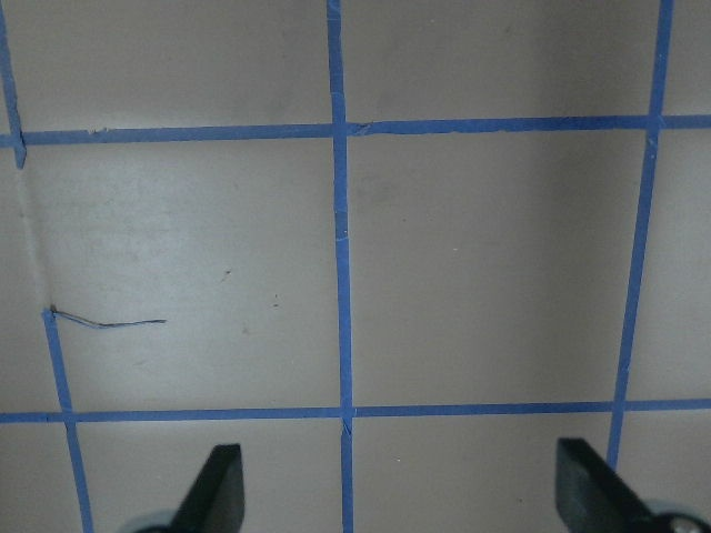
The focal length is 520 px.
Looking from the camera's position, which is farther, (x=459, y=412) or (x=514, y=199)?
(x=459, y=412)

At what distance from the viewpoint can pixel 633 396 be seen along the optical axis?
0.45 meters

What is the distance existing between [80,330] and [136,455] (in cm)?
12.7

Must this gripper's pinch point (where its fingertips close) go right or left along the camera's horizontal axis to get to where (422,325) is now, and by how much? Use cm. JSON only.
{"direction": "right", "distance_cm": 4.3}

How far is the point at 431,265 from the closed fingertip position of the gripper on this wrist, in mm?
272

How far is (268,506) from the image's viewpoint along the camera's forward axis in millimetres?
484

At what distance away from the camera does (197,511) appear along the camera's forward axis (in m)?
0.11

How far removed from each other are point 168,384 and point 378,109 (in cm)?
29.2

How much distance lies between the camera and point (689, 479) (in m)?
0.47

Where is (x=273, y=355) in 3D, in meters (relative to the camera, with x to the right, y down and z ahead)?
(-0.072, 0.077, 0.443)

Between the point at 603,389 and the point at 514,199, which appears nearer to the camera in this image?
the point at 514,199

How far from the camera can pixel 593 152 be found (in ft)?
1.30

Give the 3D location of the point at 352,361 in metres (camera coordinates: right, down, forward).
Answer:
(-0.004, 0.082, 0.444)

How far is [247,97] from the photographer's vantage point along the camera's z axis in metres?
0.39

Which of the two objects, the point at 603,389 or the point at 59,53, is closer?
the point at 59,53

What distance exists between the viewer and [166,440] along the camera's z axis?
0.47 metres

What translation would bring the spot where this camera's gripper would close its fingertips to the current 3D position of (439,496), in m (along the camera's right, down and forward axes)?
(0.064, 0.157, 0.320)

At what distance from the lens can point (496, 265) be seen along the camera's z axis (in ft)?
1.38

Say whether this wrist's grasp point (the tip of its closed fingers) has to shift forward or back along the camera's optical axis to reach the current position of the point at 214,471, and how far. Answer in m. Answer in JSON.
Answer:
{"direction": "back", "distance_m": 0.032}

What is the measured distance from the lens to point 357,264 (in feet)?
1.38

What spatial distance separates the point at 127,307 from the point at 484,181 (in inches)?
12.18

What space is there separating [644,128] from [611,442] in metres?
0.27

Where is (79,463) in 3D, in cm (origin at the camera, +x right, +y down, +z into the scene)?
(-25.5, 18.1, 47.2)

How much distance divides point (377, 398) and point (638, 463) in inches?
9.80

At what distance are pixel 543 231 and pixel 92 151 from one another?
35.8cm
